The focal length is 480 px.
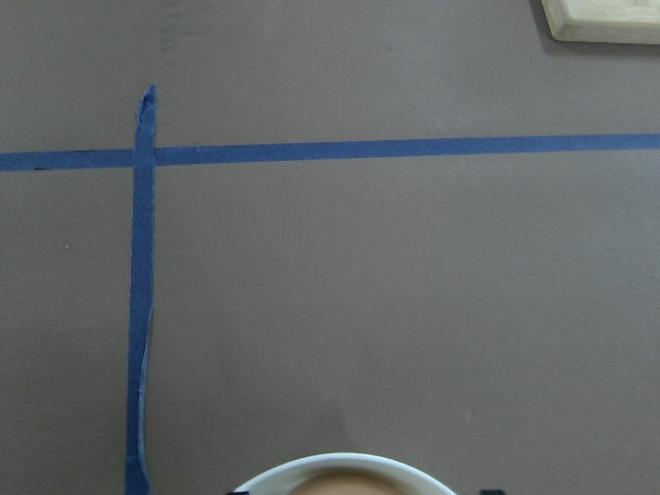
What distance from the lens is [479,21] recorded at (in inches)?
11.45

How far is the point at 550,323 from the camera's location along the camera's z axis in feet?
0.769

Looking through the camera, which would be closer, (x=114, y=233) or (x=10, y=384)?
(x=10, y=384)

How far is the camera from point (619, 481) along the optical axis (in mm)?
214

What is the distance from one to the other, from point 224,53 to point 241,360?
165 mm

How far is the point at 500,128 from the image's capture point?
268mm

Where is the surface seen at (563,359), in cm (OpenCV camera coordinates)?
(11.1, 5.2, 22.9)

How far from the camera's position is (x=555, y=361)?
228mm

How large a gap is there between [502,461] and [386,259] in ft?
0.340

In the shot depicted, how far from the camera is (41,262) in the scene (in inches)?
8.42

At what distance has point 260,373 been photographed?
210 mm

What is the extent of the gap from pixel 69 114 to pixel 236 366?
0.494ft

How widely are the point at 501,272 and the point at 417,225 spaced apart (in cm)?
4.8

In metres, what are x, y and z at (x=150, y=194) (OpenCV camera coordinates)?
(-0.087, -0.027, 0.230)

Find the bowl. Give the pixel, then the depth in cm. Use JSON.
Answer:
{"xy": [340, 462], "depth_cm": 17.0}

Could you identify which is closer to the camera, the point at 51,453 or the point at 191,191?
the point at 51,453

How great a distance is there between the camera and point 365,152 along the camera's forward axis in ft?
0.828

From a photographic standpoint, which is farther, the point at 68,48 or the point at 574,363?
the point at 68,48
